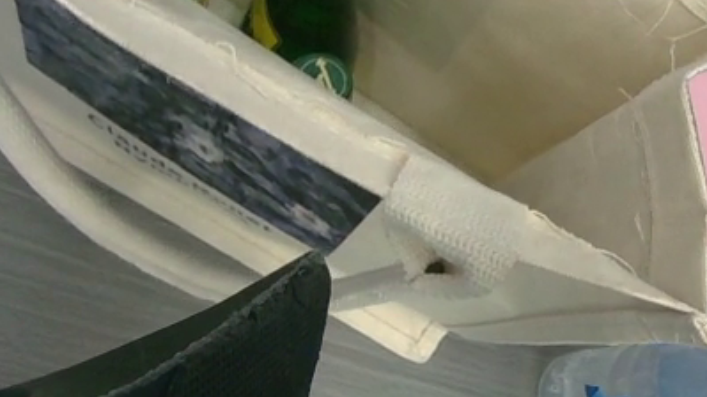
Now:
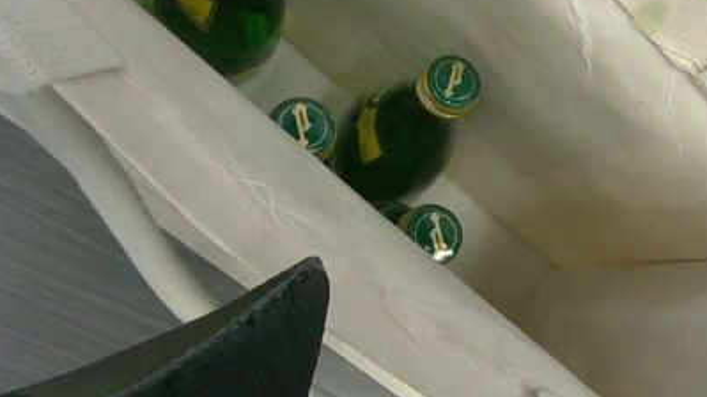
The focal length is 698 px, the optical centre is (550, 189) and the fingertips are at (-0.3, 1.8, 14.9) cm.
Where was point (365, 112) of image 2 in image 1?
[256, 1]
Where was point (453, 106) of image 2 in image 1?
out of view
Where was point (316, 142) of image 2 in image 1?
out of view
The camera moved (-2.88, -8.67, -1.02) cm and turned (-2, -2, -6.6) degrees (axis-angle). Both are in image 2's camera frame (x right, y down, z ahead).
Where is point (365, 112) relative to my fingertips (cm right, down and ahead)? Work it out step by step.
Match in image 1: (256, 1)
Lens distortion: small
Corrected for the turn = (256, 1) rotated by (2, 2, 6.6) degrees = (306, -54)
Parallax in y = -54 - 112 = -166 px
Pixels from centre = -54 - 189 = -243 px
Depth = (focal length * move down - pixels from centre * move ahead) / parallax = (698 * (-8.67) - (-243) * (-1.02)) / (-166) = (-6051.66 - 247.86) / (-166) = -6299.52 / (-166) = 37.9 cm
Right of the camera = (x - centre x) * depth / focal length = (365 - 550) * 37.9 / 698 = -10.0 cm
Down from the camera = (y - centre y) * depth / focal length = (112 - 189) * 37.9 / 698 = -4.2 cm
From the fingertips = (right, down, depth) - fingertips = (-10.0, -4.2, 37.9) - (-0.3, 1.8, 14.9) = (-9.7, -6.0, 23.0) cm
Between the fingers? no
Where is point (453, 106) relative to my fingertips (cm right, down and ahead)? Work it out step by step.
Match in image 1: out of view, so can't triangulate
Depth: about 31.8 cm
Right of the camera = (x - centre x) * depth / focal length = (453 - 550) * 31.8 / 698 = -4.4 cm
Down from the camera = (y - centre y) * depth / focal length = (106 - 189) * 31.8 / 698 = -3.8 cm
From the fingertips = (right, down, depth) - fingertips = (-4.4, -3.8, 31.8) - (-0.3, 1.8, 14.9) = (-4.1, -5.6, 16.9) cm
Between the fingers? no
